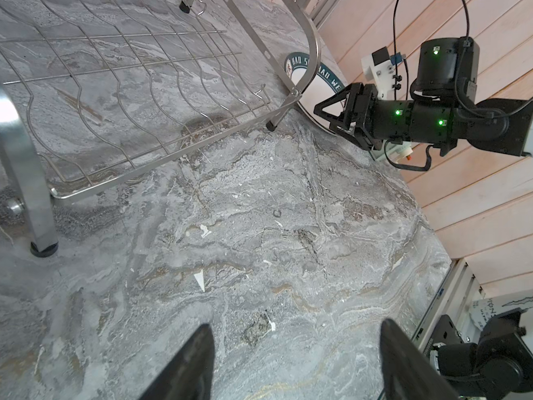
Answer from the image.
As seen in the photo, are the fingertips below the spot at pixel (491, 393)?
no
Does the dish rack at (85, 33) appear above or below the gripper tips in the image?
above
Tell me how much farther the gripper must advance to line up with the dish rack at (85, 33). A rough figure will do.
288 millimeters
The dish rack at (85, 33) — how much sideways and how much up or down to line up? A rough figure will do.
left by 236 millimeters, up by 90 millimeters
